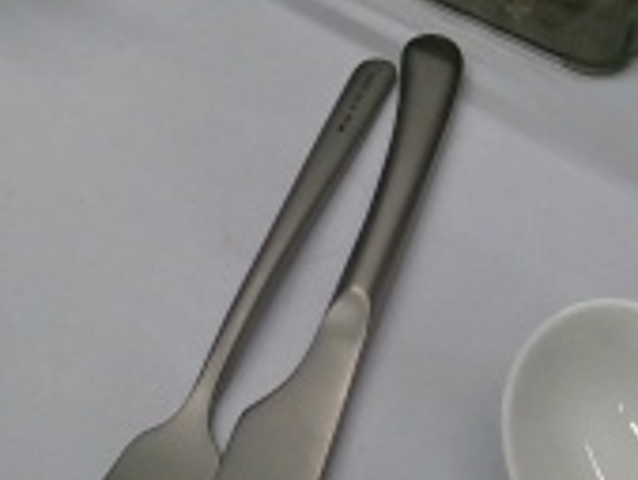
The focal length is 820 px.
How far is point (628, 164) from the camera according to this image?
212 millimetres

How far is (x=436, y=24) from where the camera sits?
0.264m

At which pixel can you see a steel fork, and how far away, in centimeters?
(186,455), 16.5 centimeters

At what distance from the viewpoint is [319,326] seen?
0.606ft

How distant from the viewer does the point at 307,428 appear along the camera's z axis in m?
0.167

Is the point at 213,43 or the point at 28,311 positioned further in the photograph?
the point at 213,43

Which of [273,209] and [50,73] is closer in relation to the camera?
[273,209]

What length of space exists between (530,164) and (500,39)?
0.057 metres

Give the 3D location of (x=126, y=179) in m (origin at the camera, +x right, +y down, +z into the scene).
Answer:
(-0.054, -0.017, 0.229)

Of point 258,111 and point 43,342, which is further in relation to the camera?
point 258,111

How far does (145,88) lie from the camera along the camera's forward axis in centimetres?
25.8

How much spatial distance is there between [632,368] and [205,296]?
9.6 cm

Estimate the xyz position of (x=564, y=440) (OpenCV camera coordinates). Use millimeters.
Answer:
(45, 37, 150)

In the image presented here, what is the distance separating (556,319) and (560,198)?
0.185 ft

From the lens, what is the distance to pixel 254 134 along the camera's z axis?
0.237 m

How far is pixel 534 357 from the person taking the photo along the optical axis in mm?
155

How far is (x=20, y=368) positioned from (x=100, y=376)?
0.065ft

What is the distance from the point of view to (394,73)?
0.246 meters

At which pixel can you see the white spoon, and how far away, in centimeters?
(628, 474), 14.2 centimeters
